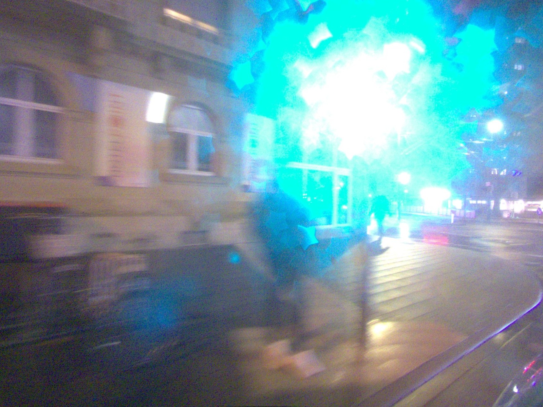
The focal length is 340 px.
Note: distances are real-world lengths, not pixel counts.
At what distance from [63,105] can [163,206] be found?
2.92 meters

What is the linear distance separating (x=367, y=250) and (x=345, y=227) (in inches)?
143

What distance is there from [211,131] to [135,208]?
2918 mm

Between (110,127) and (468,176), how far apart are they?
2930 inches

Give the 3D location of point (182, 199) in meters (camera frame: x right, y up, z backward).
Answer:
(-2.23, 0.10, -8.40)

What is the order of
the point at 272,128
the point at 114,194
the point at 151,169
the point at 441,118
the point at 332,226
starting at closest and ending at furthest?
the point at 114,194
the point at 151,169
the point at 272,128
the point at 332,226
the point at 441,118

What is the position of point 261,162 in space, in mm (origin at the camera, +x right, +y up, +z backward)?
(-310, 1163, -10005)

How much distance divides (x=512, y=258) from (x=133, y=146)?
10499 mm

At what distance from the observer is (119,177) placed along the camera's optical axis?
744 cm

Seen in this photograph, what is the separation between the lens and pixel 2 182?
6.11 meters

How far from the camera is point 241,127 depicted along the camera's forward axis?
950 cm

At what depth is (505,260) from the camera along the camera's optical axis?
878cm

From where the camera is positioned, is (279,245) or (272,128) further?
(272,128)

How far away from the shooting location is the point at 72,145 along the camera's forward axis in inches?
269

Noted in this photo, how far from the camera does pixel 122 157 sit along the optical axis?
293 inches

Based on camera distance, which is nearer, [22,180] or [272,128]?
[22,180]

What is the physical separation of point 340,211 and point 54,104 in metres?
10.6

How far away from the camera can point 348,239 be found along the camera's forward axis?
38.4 feet

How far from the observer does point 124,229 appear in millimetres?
7512

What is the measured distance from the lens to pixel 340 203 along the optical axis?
12.8m

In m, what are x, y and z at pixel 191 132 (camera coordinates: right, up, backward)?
(-2.10, 1.81, -8.83)

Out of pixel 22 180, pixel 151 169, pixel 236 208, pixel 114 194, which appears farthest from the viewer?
pixel 236 208

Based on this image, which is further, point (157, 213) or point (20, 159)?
point (157, 213)
